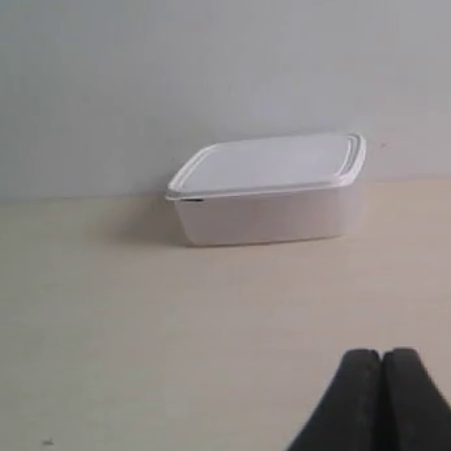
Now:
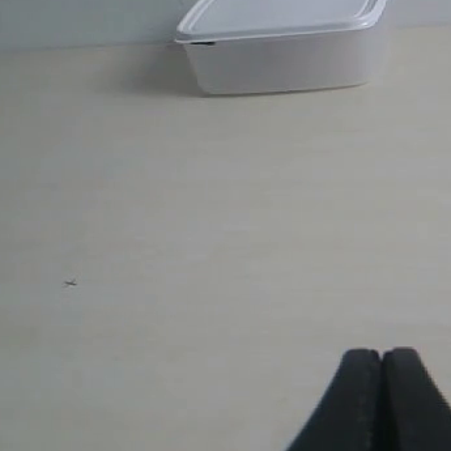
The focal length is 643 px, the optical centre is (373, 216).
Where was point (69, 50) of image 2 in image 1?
[65, 202]
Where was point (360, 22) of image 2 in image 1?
[339, 181]
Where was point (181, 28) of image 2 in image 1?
[171, 185]
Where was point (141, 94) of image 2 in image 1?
[131, 246]
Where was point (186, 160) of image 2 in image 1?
[170, 311]
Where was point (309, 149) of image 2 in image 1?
[289, 300]
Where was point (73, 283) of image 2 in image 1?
[52, 442]
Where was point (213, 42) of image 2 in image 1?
[201, 199]
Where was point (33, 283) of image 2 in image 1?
[11, 442]
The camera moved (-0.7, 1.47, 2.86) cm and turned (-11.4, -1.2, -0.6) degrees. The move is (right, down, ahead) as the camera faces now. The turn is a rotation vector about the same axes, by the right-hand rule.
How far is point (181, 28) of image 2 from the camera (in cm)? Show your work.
In image 1: (171, 185)
Lens distortion: small
Without the rotation = (171, 185) rotated by (11.4, 1.2, 0.6) degrees = (181, 52)
Shift in y = 52 - 28 = 24 px
Pixels from centre = 52 - 216 = -164 px
Depth = (focal length · move down - pixels from centre · move ahead) / shift = (643 · 1.47 - (-164) · 2.86) / 24 = (945.21 - (-469.04)) / 24 = 1414.25 / 24 = 58.9 cm
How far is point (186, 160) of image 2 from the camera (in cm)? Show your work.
In image 1: (170, 311)
Lens distortion: small
Without the rotation = (170, 311) rotated by (11.4, 1.2, 0.6) degrees = (186, 180)
Shift in y = 180 - 160 = 20 px
Pixels from centre = 180 - 216 = -36 px
Depth = (focal length · move down - pixels from centre · move ahead) / shift = (643 · 1.47 - (-36) · 2.86) / 20 = (945.21 - (-102.96)) / 20 = 1048.17 / 20 = 52.4 cm
